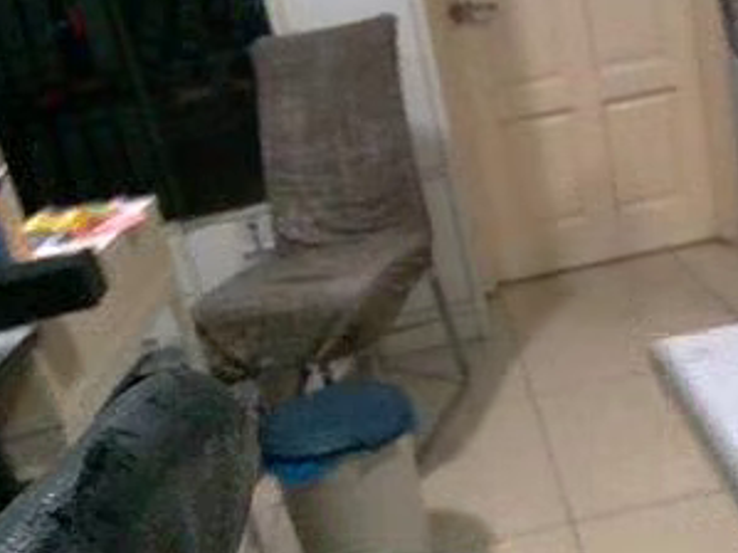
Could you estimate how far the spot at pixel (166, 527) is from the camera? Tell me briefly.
The distance from the camera to the spot at pixel (166, 527) is 0.079m.
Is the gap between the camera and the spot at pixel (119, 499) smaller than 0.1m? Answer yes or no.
Yes.
